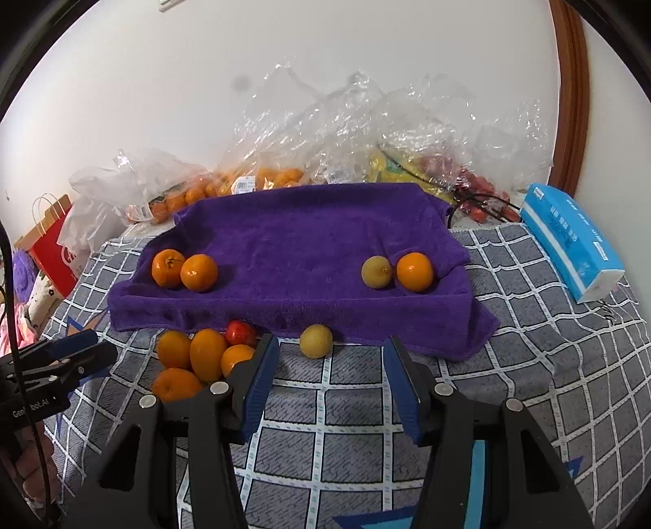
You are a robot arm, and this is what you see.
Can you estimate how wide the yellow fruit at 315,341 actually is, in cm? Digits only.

2.5

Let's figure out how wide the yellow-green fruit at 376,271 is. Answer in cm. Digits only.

2.8

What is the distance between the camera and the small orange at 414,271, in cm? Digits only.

19.9

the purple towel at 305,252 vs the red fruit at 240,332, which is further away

purple towel

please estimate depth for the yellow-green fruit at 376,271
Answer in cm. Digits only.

21.0

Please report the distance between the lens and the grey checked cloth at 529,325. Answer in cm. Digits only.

17.1

